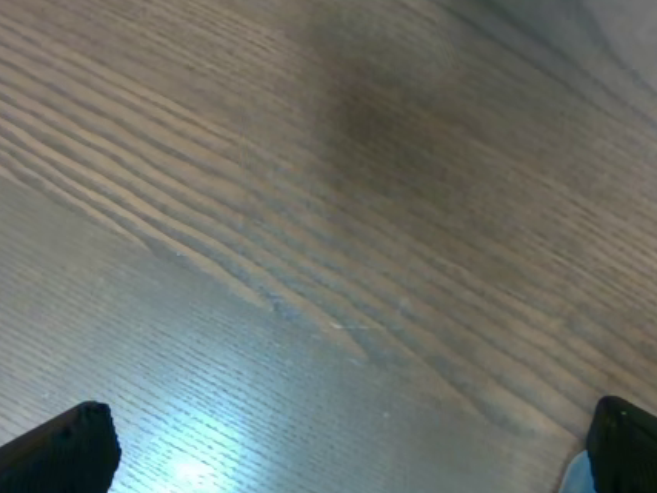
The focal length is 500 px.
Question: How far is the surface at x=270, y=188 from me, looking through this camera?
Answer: 29 cm

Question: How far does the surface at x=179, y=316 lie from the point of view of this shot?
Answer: 28 cm

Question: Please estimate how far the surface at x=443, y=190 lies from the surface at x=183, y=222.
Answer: 15 cm

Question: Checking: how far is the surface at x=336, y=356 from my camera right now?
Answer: 28 cm

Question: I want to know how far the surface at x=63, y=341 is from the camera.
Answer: 28 cm

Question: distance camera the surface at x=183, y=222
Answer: 29 cm

